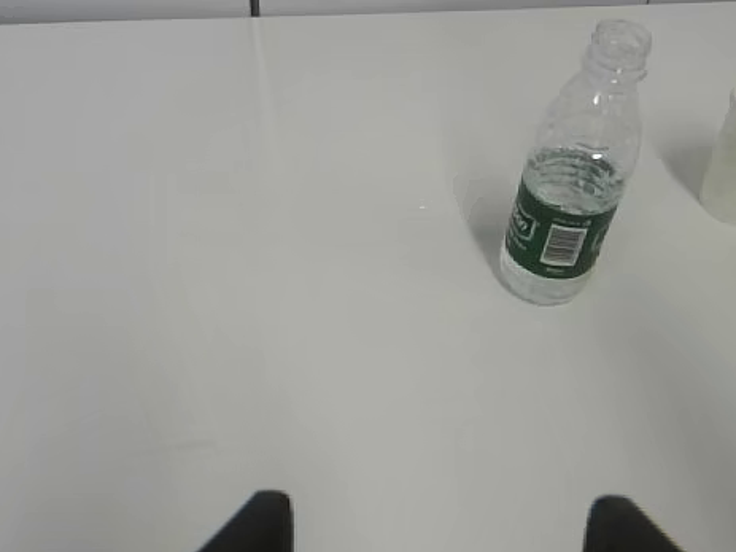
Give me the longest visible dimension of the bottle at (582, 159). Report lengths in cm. 16.6 cm.
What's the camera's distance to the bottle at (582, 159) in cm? 40.8 cm.
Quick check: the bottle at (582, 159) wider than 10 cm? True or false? False.
